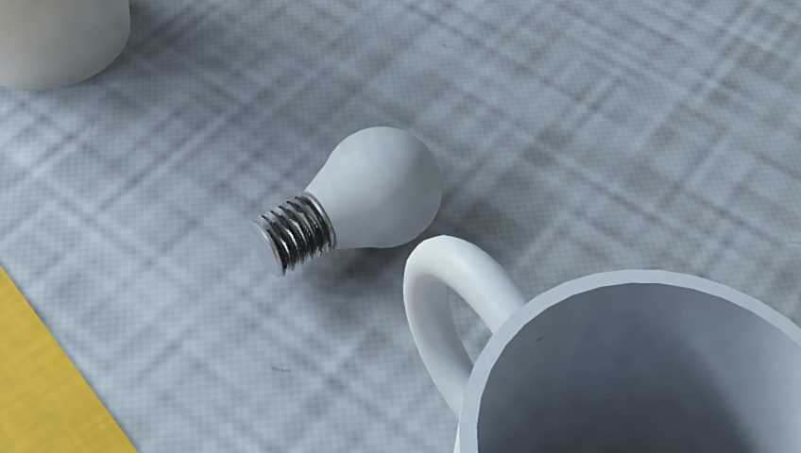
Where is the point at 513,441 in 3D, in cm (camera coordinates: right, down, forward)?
(2.5, 4.8, 24.5)

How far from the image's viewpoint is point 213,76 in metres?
0.338

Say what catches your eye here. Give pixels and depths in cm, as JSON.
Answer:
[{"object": "mug", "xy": [605, 360], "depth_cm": 22.7}]

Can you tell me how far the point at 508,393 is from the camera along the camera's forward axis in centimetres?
21.8

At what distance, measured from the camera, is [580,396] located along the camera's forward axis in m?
0.239

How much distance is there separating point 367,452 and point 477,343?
0.042 m

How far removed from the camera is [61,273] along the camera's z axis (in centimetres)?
29.4

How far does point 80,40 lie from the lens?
322mm

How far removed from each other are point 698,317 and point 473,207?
111mm

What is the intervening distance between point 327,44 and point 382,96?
1.10 inches

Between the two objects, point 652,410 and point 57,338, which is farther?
point 57,338

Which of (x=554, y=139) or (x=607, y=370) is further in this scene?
(x=554, y=139)

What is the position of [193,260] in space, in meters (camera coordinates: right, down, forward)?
(-0.056, 0.009, 0.298)

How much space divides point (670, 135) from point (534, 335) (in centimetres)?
14.5

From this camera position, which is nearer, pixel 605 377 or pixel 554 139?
pixel 605 377

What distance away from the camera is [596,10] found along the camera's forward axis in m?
0.362

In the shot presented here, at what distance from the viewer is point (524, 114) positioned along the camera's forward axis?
33.3 cm

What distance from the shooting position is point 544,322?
204 mm
